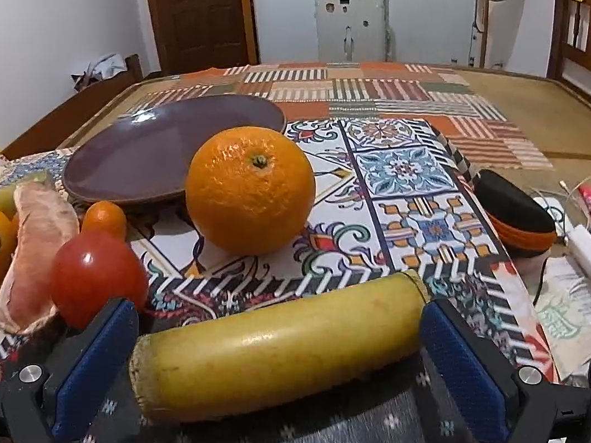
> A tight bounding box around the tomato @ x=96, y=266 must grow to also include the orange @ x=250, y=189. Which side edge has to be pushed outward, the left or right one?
right
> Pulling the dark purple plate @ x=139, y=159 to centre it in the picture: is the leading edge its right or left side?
right
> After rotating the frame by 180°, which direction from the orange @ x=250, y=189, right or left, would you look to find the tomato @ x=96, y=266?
right
